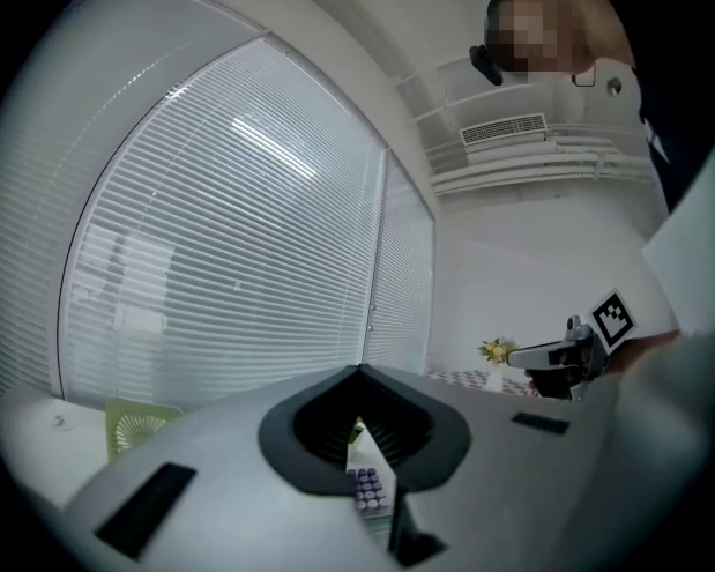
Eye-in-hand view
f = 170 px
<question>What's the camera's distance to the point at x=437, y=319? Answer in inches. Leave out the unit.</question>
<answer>72.1</answer>
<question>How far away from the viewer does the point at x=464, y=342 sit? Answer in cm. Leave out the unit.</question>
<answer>161.7</answer>
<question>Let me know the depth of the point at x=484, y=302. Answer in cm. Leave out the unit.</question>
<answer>159.5</answer>
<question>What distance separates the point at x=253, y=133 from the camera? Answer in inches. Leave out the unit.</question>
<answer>16.1</answer>
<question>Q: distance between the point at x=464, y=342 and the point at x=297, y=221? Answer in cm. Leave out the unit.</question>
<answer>188.8</answer>
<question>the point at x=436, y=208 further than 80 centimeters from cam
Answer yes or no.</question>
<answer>Yes</answer>
